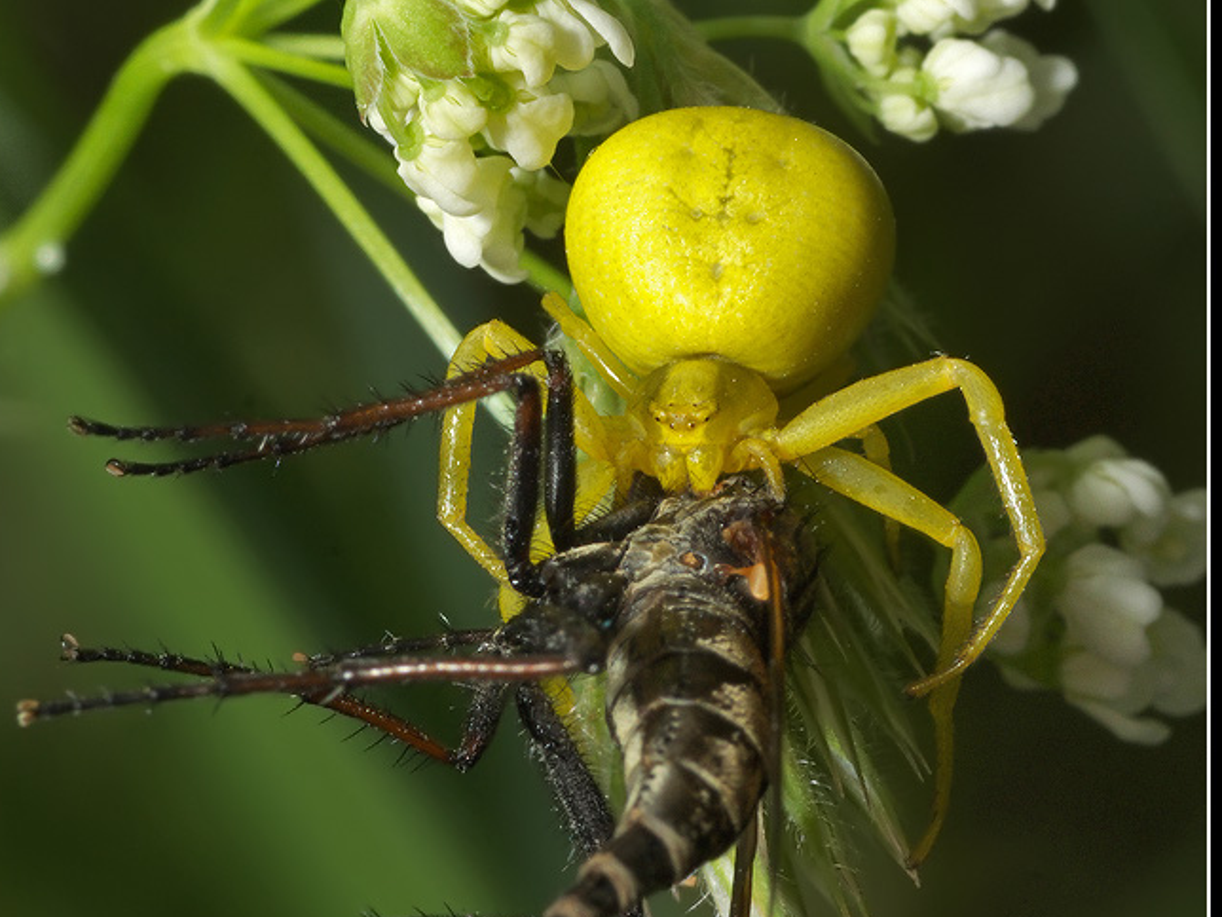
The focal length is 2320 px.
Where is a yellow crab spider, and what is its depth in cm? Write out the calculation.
Location: (752, 348)
Endpoints: (592, 154), (997, 627)
Span in pixels = √((997 - 592)² + (627 - 154)²) = 623 px
Actual span ≈ 1.2 cm
Depth = focal length · actual span / span in pixels = 2320 · 1.2 / 623 = 4.5 cm
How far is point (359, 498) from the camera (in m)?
0.058
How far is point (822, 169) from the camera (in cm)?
4.4
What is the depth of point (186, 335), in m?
0.058
